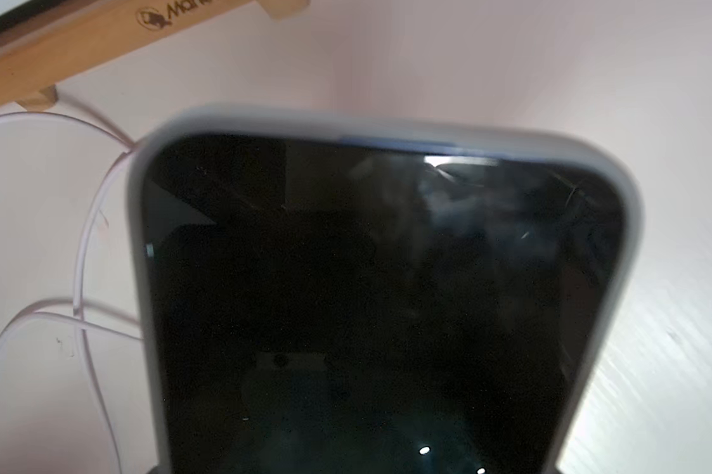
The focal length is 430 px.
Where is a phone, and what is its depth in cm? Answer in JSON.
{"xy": [307, 220], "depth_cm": 6.4}
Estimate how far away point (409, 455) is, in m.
0.082
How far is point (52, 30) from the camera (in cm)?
16.9
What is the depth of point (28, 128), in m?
0.255
